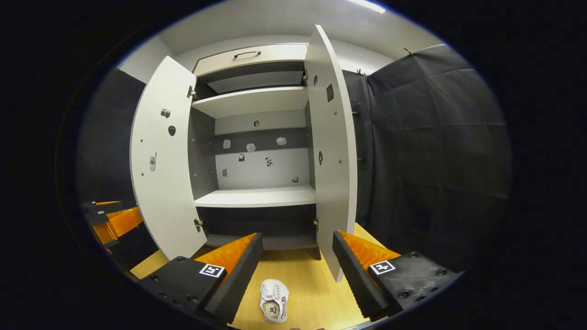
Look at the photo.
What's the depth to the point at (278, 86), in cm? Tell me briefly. Relative to the camera, the point at (278, 86) sits at a depth of 69.5 cm.
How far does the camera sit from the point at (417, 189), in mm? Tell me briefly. The point at (417, 189) sits 623 mm from the camera.
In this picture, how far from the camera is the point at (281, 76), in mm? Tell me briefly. Seen from the camera, the point at (281, 76) lies at a depth of 591 mm.
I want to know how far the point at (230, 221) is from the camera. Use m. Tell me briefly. In camera coordinates, the point at (230, 221) has a depth of 0.665 m.
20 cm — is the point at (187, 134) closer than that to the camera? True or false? false
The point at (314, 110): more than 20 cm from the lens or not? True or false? true
